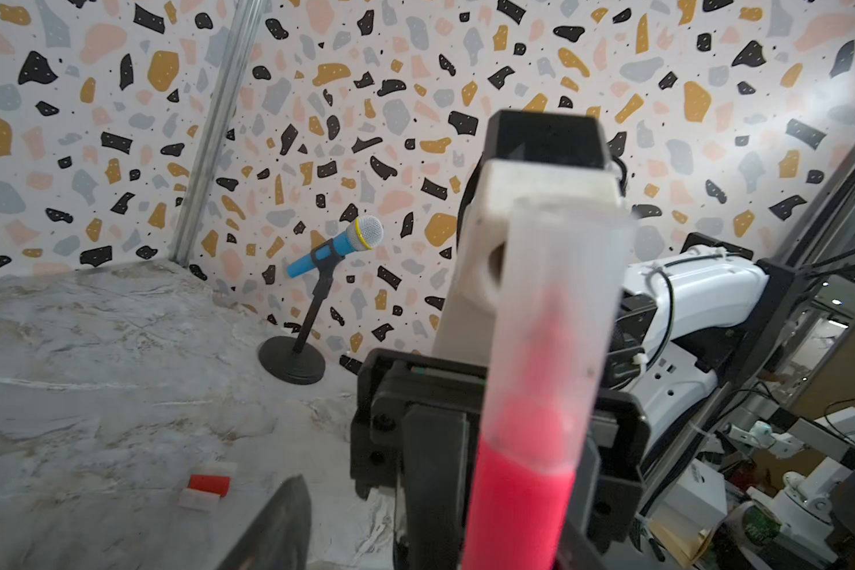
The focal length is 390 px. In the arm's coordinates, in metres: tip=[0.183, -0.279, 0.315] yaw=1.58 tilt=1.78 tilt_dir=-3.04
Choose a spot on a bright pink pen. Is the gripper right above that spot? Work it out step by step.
Bright pink pen: at (522, 513)
Going straight down, the gripper lands at: (394, 537)
Gap right in the picture ≈ 0.007 m
Gap up in the picture ≈ -0.029 m, after correcting for the viewing angle (in raw pixels, the point is above the landing spot)
Picture right, in the arm's axes = (cos(yaw), sin(yaw)) = (cos(1.58), sin(1.58)) = (-0.009, 1.000)
Picture up, in the arm's axes = (-sin(yaw), cos(yaw)) = (-1.000, -0.009)
Move = gap right × picture right + gap up × picture up = 0.007 × (-0.009, 1.000) + (-0.029) × (-1.000, -0.009) = (0.029, 0.007) m
Target = tip + move = (0.183, -0.279) + (0.029, 0.007) = (0.212, -0.272) m
Distance to move = √(0.029² + 0.007²) = 0.030 m
Lined up (within 0.02 m)? 0.030 ≥ 0.02, so no
